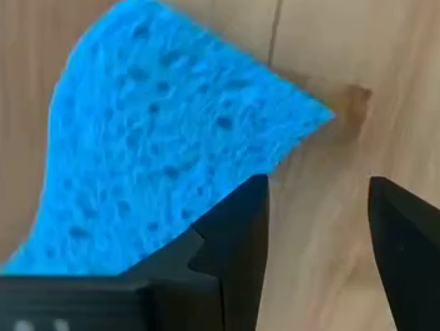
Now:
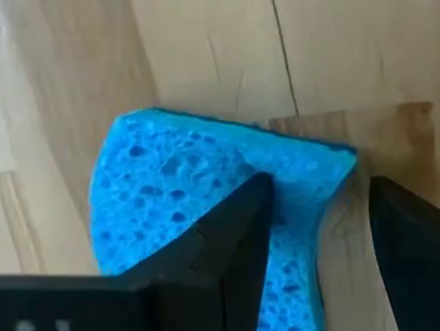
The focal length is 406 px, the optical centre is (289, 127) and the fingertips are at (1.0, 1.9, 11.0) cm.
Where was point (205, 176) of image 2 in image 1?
[197, 78]
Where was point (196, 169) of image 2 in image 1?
[193, 68]
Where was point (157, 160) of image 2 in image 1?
[159, 47]
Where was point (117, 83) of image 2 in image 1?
out of view
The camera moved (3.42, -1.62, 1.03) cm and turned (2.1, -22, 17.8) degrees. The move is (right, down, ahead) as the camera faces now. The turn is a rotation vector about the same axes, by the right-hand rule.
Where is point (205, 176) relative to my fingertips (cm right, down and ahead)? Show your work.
Match in image 1: (197, 78)
Lens distortion: small
With the camera's turn undone = (197, 78) rotated by (-2.1, 22, -17.8) degrees = (344, 100)
Parallax in x = 344 - 205 = 139 px
Pixels from centre = 344 - 289 = 55 px
Depth = (focal length * move right - pixels from centre * move ahead) / parallax = (406 * 3.42 - 55 * 1.03) / 139 = (1388.52 - 56.65) / 139 = 1331.87 / 139 = 9.6 cm
Right of the camera = (x - centre x) * depth / focal length = (205 - 289) * 9.6 / 406 = -2.0 cm
Down from the camera = (y - centre y) * depth / focal length = (176 - 127) * 9.6 / 406 = 1.2 cm
Offset = (right, down, depth) - fingertips = (-2.0, 1.2, 9.6) - (1.0, 1.9, 11.0) = (-3.0, -0.7, -1.4) cm
Is that point where the fingertips would close? maybe
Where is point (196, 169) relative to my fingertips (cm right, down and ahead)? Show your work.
Match in image 1: (193, 68)
Lens distortion: small
With the camera's turn undone = (193, 68) rotated by (-2.1, 22, -17.8) degrees = (338, 92)
Parallax in x = 338 - 196 = 142 px
Pixels from centre = 338 - 289 = 49 px
Depth = (focal length * move right - pixels from centre * move ahead) / parallax = (406 * 3.42 - 49 * 1.03) / 142 = (1388.52 - 50.47) / 142 = 1338.05 / 142 = 9.4 cm
Right of the camera = (x - centre x) * depth / focal length = (196 - 289) * 9.4 / 406 = -2.2 cm
Down from the camera = (y - centre y) * depth / focal length = (169 - 127) * 9.4 / 406 = 1.0 cm
Offset = (right, down, depth) - fingertips = (-2.2, 1.0, 9.4) - (1.0, 1.9, 11.0) = (-3.2, -0.9, -1.6) cm
Is that point where the fingertips would close? maybe
